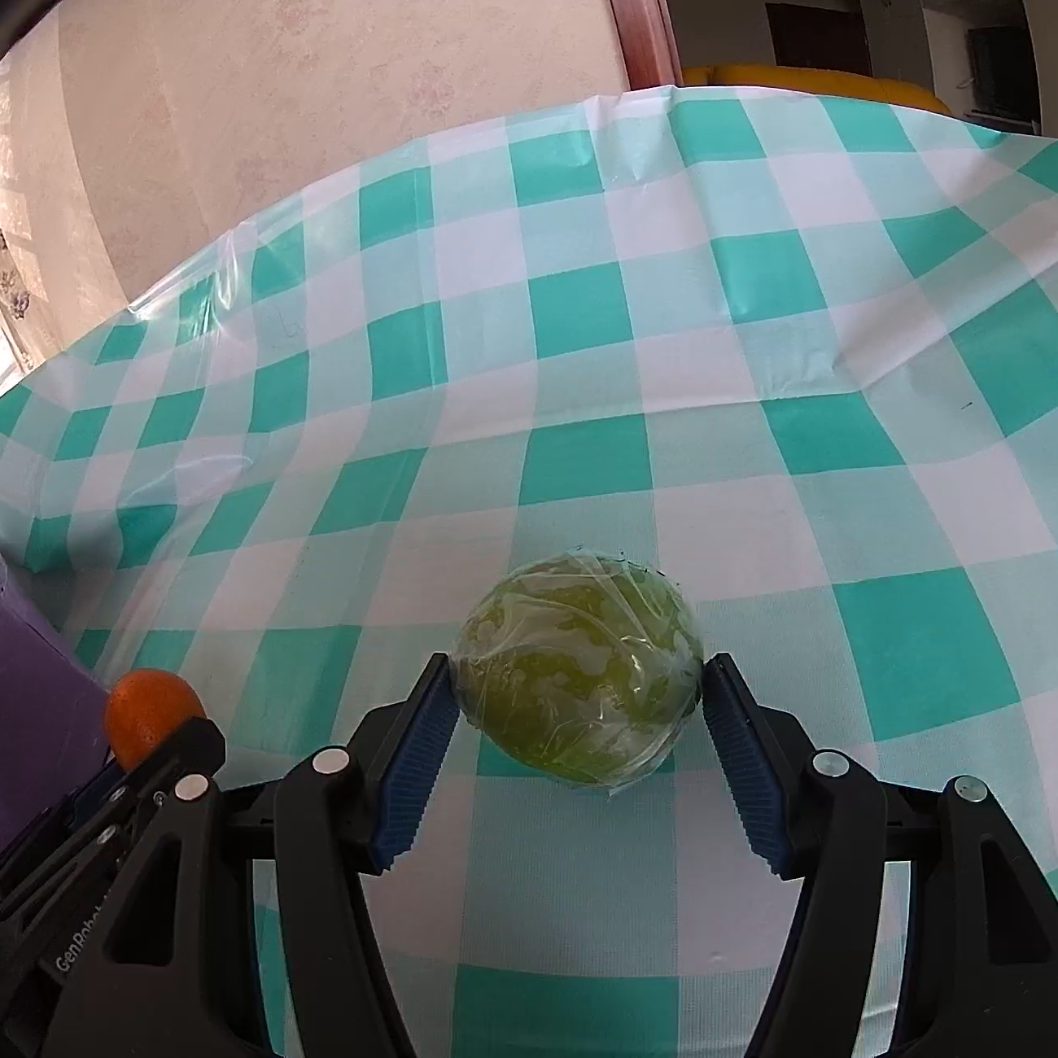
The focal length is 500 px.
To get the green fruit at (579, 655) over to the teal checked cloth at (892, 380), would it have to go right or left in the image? Right.
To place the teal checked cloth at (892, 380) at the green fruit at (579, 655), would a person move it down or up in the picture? Down.
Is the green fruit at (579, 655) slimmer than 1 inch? No.
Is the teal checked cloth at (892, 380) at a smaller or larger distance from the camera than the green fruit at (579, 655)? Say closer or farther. Farther.
